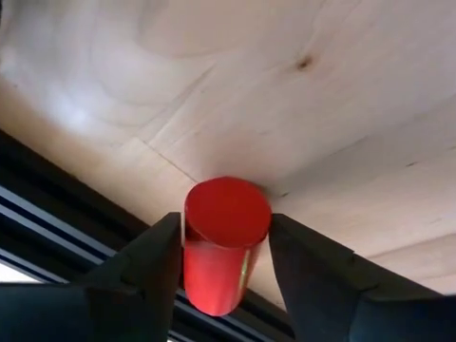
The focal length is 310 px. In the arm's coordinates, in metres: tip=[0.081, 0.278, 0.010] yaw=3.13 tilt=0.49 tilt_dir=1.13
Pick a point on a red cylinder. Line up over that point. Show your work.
Red cylinder: pixel (228, 210)
Where the gripper would land: (216, 228)
Gap right in the image ≈ 0.003 m
Gap up in the image ≈ 0.010 m
Image right, in the arm's axes = (cos(yaw), sin(yaw)) = (cos(3.13), sin(3.13)) = (-1.000, 0.012)
Image up, in the arm's axes = (-sin(yaw), cos(yaw)) = (-0.012, -1.000)
Move = gap right * image right + gap up * image up = 0.003 * (-1.000, 0.012) + 0.010 * (-0.012, -1.000) = (-0.003, -0.010) m
Target = tip + move = (0.081, 0.278) + (-0.003, -0.010) = (0.078, 0.268) m
Distance to move = sqrt((-0.003)^2 + (-0.010)^2) = 0.010 m
Lined up before moving (within 0.02 m)? 0.010 < 0.02, so yes
